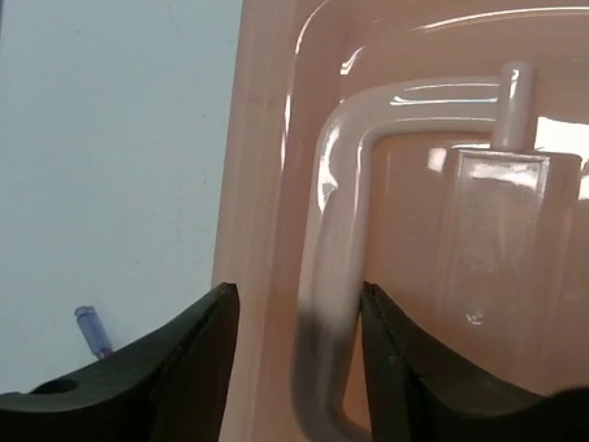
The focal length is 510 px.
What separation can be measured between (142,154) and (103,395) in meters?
0.473

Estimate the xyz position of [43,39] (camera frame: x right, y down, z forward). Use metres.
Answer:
(-0.296, -0.214, 0.621)

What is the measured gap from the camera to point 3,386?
680mm

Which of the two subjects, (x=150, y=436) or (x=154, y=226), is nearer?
(x=150, y=436)

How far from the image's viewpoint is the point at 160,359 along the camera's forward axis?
0.090 m

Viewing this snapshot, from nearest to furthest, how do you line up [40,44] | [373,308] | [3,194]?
[373,308] → [40,44] → [3,194]

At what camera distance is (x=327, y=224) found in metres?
0.158

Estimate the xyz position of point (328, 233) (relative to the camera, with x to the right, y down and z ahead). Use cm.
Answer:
(1.1, 0.4, 15.7)

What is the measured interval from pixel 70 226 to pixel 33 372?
0.657ft

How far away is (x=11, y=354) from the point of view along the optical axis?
0.667 meters

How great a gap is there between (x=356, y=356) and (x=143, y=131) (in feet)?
1.395

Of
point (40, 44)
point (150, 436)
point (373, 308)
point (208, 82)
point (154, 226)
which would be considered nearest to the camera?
point (150, 436)

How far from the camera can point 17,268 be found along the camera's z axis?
65.6 centimetres

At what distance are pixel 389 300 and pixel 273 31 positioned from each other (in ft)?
1.145

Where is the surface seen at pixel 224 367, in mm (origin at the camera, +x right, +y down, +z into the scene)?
(-18, 38, 131)

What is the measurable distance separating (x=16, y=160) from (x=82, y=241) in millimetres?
171

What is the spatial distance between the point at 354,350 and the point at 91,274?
0.482m

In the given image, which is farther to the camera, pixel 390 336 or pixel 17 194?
pixel 17 194

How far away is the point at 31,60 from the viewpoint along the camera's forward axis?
635 mm

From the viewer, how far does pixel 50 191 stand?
0.612 m

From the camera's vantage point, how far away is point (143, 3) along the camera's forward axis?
0.520m

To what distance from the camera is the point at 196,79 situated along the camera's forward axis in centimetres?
47.7
